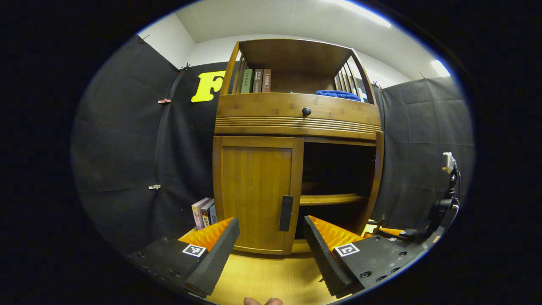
<question>How far would I have to move to get from the surface at (369, 106) to the surface at (316, 162) in a straight line? Reply in plain English.</question>
<answer>approx 467 mm</answer>
<question>Estimate depth: the surface at (316, 162). Reply in plain English.</question>
<answer>740 mm, roughly.</answer>
<question>depth from camera for the surface at (360, 97)
Reply in plain English.</question>
<answer>Roughly 469 mm.</answer>
<question>What depth would a depth sensor at the camera report for the surface at (384, 125)? Reply in plain English.</question>
<answer>The depth is 898 mm.</answer>
<question>What's the straight distance from the surface at (229, 235) over to the surface at (253, 128)? Reply in plain English.</question>
<answer>Close to 341 mm.</answer>
<question>The surface at (229, 235) vs the surface at (326, 117): is the first one farther from the camera? Answer yes or no.</question>
<answer>No</answer>
